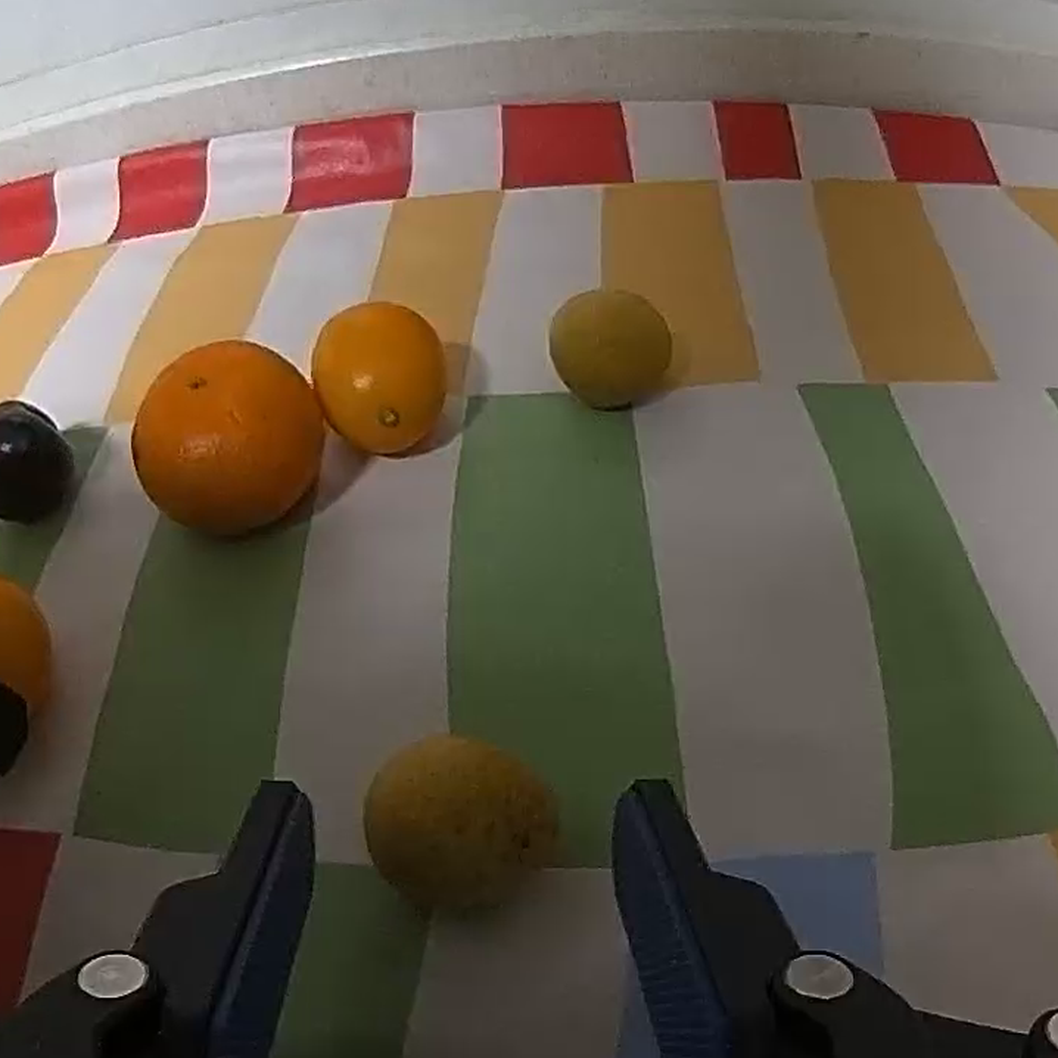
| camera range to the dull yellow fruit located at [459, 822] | 4.9 inches |
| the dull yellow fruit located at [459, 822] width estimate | 1.1 inches |
